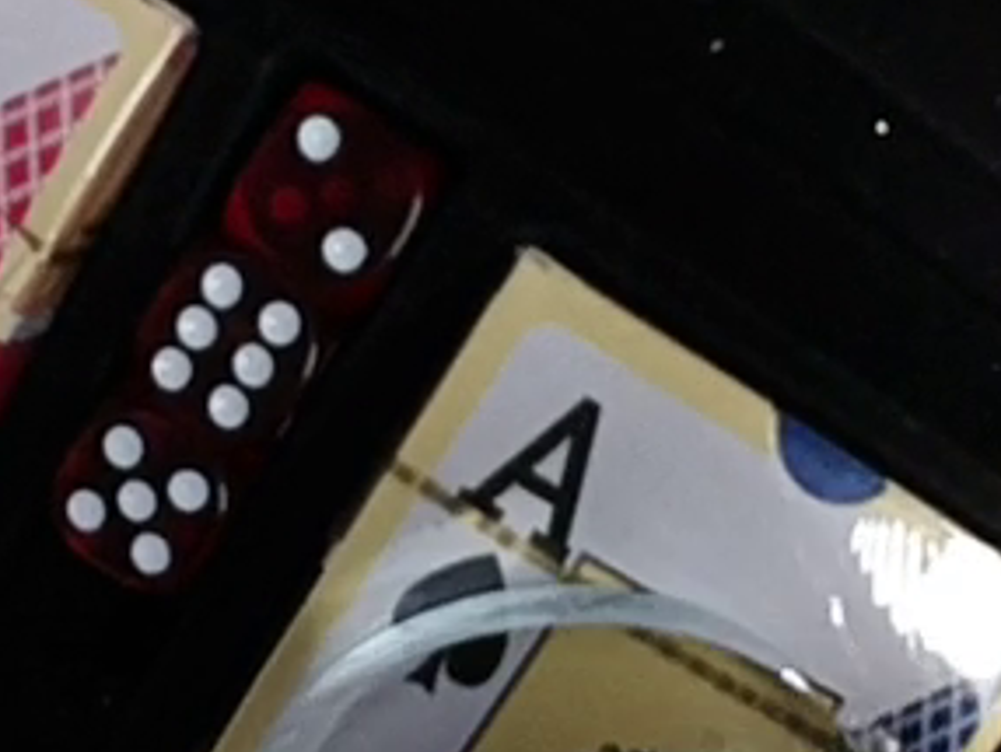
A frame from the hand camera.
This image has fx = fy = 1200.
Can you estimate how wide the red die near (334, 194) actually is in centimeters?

roughly 1.5cm

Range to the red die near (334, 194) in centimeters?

roughly 9.9cm

